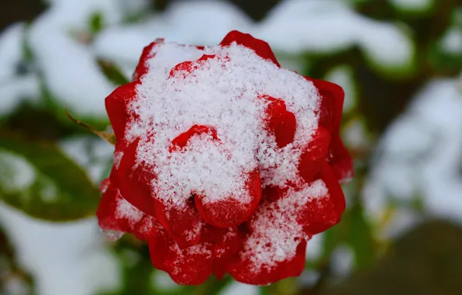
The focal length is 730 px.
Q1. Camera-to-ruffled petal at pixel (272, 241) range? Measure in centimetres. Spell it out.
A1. twenty centimetres

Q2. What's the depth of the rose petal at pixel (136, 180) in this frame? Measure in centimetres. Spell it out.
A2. nineteen centimetres

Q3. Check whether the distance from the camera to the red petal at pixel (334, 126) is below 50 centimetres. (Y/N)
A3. Y

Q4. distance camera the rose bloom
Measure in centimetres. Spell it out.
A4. nineteen centimetres

